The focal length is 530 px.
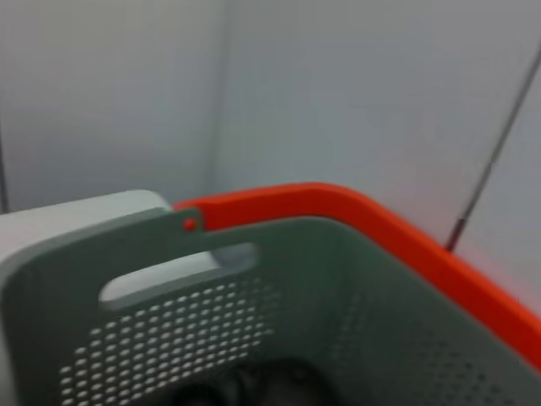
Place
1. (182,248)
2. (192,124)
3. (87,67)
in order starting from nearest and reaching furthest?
(182,248) < (87,67) < (192,124)

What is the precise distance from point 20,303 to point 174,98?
1.630ft

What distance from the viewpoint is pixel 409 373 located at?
15.50 inches

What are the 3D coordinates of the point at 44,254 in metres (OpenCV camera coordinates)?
(-0.117, 0.027, 0.276)

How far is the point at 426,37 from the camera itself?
0.404 meters

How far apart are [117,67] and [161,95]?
6.7 cm

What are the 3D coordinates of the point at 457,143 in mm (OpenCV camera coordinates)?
(136, -43, 389)

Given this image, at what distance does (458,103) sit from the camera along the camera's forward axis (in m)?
0.385

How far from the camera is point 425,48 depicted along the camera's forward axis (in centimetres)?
40.6

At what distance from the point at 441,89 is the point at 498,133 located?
0.059 m

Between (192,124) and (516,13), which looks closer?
(516,13)

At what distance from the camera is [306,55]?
0.556 m

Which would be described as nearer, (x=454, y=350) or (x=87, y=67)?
(x=454, y=350)

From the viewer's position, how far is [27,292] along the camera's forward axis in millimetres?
274

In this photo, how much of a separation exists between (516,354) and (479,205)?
106 millimetres

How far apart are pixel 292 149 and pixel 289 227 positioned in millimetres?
224

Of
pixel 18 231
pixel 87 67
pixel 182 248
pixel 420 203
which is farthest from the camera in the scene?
pixel 87 67

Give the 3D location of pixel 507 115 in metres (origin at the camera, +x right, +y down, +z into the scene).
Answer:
(0.155, -0.058, 0.352)

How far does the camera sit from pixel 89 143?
72.4 cm

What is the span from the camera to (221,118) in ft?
2.471

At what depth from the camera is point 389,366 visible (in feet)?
1.335

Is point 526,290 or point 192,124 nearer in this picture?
point 526,290

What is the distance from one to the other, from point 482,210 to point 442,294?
0.071m
